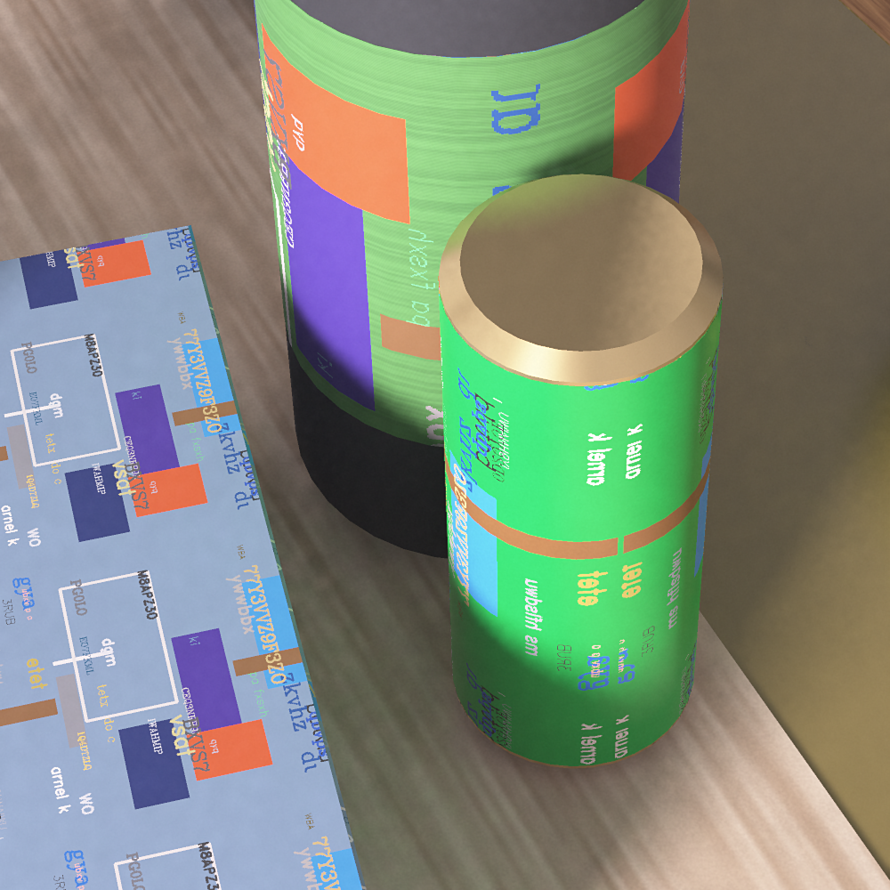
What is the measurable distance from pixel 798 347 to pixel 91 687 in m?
0.224

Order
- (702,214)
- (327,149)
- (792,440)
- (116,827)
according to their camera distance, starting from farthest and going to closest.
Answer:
(702,214) → (792,440) → (327,149) → (116,827)

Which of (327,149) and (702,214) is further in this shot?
(702,214)

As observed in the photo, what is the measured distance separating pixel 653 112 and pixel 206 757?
156mm

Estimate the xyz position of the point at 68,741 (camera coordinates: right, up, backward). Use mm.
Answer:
(-71, -56, -553)

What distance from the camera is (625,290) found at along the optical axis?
1.772ft

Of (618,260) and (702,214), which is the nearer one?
(618,260)

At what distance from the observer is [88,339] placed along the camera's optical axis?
0.618 metres

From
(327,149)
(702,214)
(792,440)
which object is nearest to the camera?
(327,149)

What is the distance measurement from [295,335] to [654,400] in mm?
132

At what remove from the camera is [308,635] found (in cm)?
65.7

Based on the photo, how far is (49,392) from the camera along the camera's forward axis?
1.997 ft

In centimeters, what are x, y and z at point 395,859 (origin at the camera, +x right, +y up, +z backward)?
(-1.0, -8.7, -62.0)

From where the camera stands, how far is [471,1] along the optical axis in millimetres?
540

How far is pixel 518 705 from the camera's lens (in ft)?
2.019

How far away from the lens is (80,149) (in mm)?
758

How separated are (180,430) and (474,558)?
67mm

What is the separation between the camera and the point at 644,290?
54.0cm

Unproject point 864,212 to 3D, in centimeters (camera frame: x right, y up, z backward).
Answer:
(10.5, 5.8, -73.8)

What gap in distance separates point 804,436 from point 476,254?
16.8 centimetres

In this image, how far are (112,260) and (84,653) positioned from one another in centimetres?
10.4

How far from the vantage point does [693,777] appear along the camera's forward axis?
631mm
